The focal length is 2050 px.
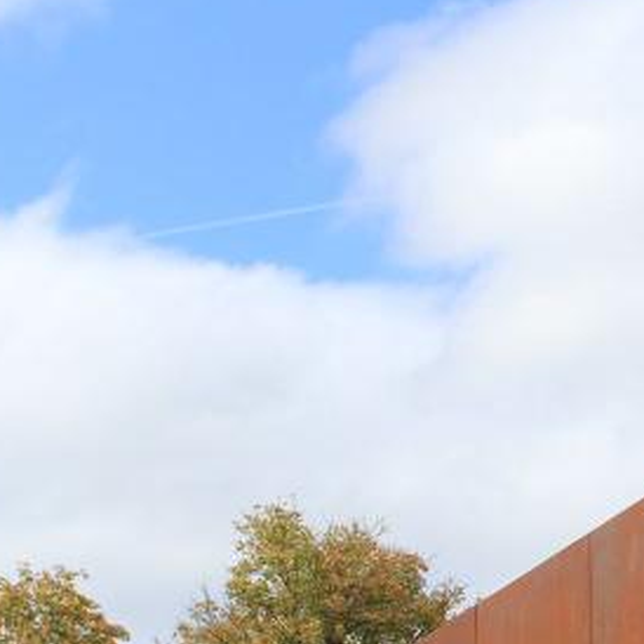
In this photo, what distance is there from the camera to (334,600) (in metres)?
47.7

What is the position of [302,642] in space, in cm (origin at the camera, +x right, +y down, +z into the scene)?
(-47, 742, 4724)

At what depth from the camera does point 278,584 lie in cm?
4890

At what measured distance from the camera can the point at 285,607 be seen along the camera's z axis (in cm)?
4829

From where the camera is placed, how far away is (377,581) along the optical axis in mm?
47814

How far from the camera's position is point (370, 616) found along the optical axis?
47.6m

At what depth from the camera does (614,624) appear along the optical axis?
15.7 metres

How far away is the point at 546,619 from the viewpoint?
17422 mm

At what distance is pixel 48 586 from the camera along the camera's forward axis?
4683 cm

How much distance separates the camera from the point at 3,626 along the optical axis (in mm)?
45992
